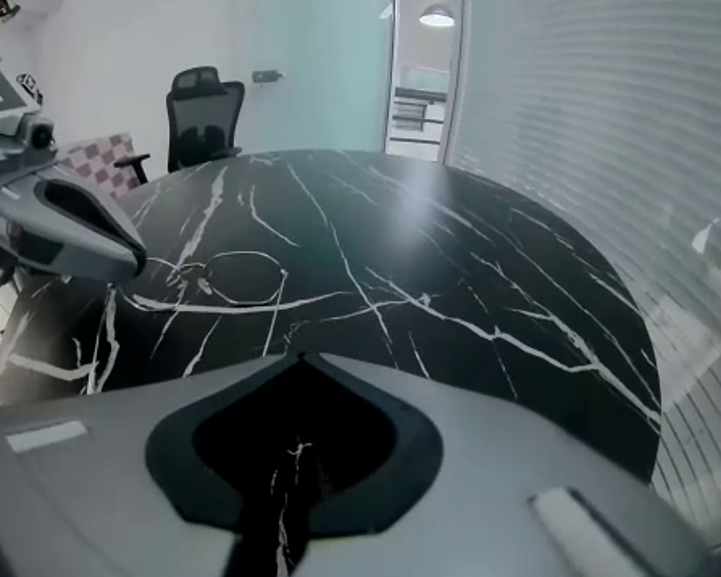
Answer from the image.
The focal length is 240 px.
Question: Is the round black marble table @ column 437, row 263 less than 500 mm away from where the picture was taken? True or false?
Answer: true

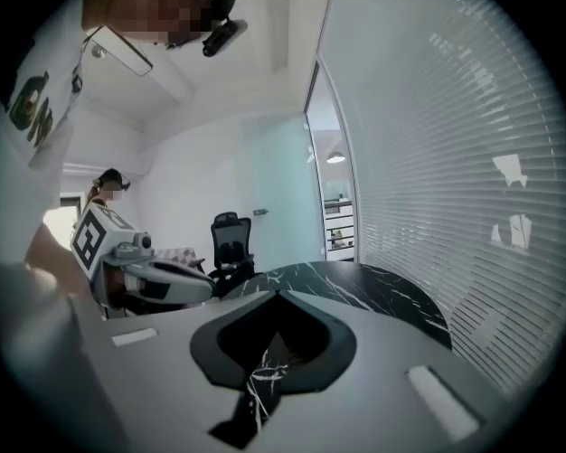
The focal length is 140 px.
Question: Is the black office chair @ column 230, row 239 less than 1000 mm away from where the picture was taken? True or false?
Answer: false

